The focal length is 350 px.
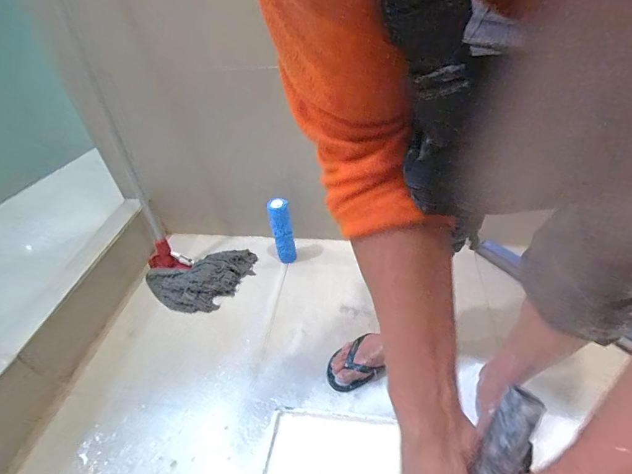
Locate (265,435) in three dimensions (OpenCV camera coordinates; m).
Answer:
(-0.110, 0.434, 0.758)

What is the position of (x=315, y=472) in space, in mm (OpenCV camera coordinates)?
(-1, 465, 684)

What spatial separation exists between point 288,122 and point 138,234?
1.997 feet

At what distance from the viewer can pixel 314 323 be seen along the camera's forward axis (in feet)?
3.244

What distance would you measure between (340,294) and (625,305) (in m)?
0.693

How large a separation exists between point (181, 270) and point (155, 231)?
15.5 cm

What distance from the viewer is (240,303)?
1046 mm

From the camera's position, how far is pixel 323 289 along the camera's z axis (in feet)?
3.504

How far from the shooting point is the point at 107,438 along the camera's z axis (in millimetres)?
781

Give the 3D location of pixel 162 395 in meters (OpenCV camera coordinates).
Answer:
(-0.376, 0.389, 0.849)

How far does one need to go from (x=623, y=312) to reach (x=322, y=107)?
458mm

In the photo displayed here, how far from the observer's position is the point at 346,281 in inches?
42.25

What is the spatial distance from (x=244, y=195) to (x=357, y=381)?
0.731m

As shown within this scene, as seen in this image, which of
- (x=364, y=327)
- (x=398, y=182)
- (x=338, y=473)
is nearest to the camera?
(x=398, y=182)

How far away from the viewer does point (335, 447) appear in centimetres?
71.4

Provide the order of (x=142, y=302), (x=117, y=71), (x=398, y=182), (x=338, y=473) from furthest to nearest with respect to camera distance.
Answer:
(x=142, y=302) > (x=117, y=71) > (x=338, y=473) > (x=398, y=182)

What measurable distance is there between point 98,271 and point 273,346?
1.830ft

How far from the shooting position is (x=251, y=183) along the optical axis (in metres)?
1.221

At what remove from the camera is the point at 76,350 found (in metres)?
0.927

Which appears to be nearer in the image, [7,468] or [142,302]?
[7,468]

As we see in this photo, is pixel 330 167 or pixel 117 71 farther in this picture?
pixel 117 71

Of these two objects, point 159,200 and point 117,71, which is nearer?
point 117,71

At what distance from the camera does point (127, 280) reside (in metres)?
1.152
